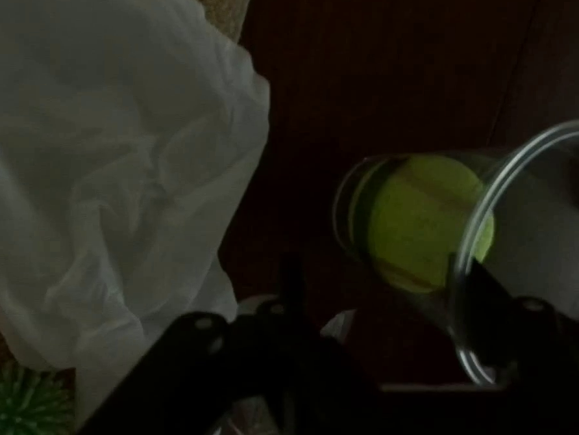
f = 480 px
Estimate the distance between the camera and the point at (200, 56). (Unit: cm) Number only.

15.2

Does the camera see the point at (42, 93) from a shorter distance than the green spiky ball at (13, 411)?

Yes.

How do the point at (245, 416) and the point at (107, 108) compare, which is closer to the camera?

point at (107, 108)

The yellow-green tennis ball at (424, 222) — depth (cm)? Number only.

16.3

